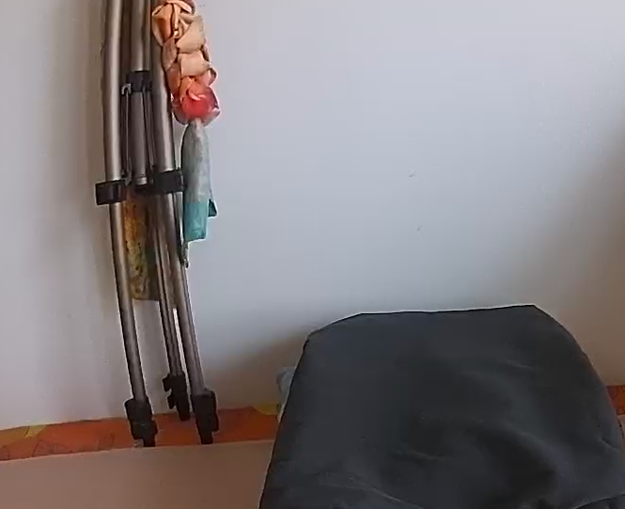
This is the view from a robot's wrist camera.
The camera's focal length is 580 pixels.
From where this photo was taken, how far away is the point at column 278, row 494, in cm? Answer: That's 32.9 centimetres.
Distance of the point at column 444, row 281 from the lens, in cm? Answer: Close to 57.3 centimetres.
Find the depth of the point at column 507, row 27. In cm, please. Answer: It's 52.3 centimetres away.
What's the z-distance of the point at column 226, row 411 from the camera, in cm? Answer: I'd say 59.0 centimetres.
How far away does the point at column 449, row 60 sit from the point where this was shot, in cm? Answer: Looks like 53.2 centimetres.
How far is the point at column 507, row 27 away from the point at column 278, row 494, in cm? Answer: Straight line: 46.9 centimetres.
